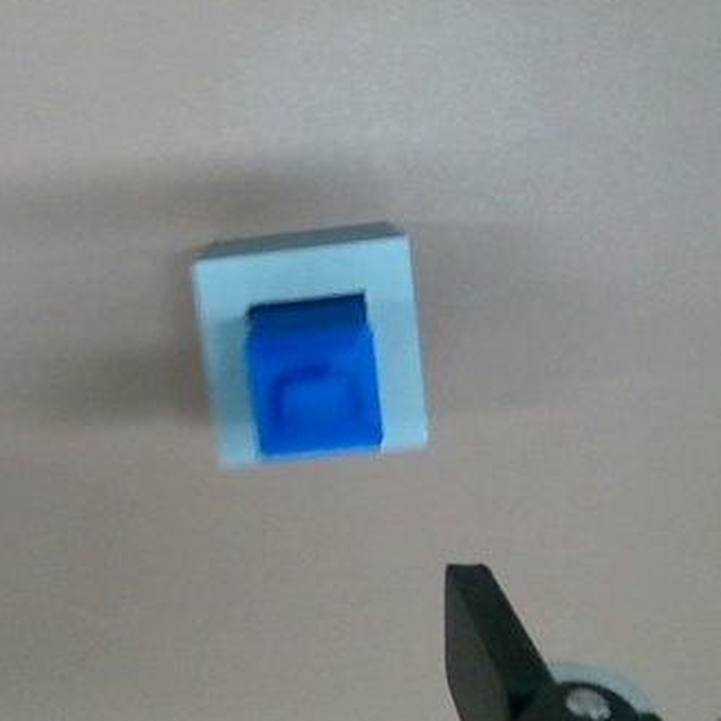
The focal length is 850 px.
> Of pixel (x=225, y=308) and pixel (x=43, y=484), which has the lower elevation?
pixel (x=43, y=484)
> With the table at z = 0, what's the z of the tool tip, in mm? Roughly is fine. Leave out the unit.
285
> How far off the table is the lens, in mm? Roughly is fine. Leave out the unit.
432
